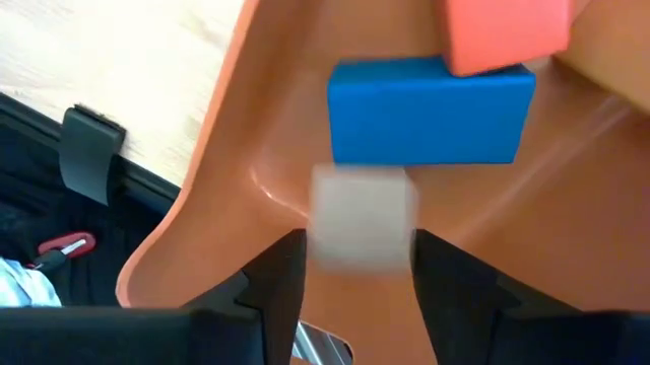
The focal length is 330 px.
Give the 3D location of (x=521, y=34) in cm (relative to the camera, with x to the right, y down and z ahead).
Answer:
(5.2, -4.0, 8.7)

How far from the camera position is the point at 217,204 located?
0.479 ft

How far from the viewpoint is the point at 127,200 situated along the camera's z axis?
193mm

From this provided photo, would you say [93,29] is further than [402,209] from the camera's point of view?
Yes

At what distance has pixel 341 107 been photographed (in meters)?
0.102

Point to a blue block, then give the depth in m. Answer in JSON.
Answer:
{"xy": [432, 110], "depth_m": 0.099}

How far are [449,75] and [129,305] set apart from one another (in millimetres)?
121

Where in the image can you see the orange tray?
[235,152]

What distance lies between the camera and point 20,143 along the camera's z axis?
17.6cm

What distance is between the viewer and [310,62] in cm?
13.0

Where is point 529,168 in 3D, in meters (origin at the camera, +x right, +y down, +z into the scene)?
(0.089, -0.007, 0.144)

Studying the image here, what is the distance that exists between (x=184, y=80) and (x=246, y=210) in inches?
2.55

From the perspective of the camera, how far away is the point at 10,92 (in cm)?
16.0

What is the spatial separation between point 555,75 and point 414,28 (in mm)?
55

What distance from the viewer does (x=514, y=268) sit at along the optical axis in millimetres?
140

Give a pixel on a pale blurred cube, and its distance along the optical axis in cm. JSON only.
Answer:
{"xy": [363, 217], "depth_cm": 10.4}

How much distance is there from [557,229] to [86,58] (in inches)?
8.33

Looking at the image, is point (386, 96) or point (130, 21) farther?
point (130, 21)

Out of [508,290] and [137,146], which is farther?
[137,146]

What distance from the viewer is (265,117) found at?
0.144 m
